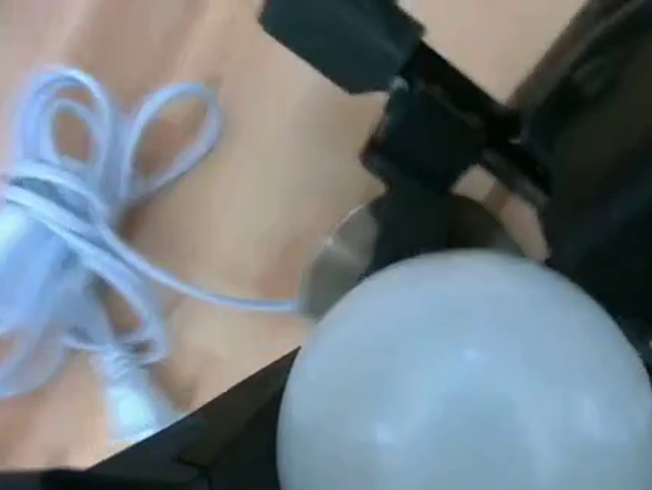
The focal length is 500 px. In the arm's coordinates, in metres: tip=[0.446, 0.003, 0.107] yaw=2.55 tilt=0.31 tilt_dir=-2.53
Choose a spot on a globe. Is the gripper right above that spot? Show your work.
Globe: pixel (473, 401)
Spot straight below the gripper: (449, 363)
Gap right in the image: about -0.005 m (measured in the arm's xy plane; from this camera angle, the point appears right of the landing spot)
Gap up in the image: about 0.006 m (measured in the arm's xy plane; from this camera angle, the point appears below the landing spot)
Image right, in the arm's axes = (cos(yaw), sin(yaw)) = (cos(2.55), sin(2.55)) = (-0.830, 0.558)
Image up, in the arm's axes = (-sin(yaw), cos(yaw)) = (-0.558, -0.830)
Move = gap right * image right + gap up * image up = -0.005 * (-0.830, 0.558) + 0.006 * (-0.558, -0.830) = (0.001, -0.008) m
New position = tip + move = (0.446, 0.003) + (0.001, -0.008) = (0.447, -0.005) m
Length of the move = sqrt(0.001^2 + (-0.008)^2) = 0.008 m
Lined up (within 0.02 m)? 0.008 < 0.02, so yes
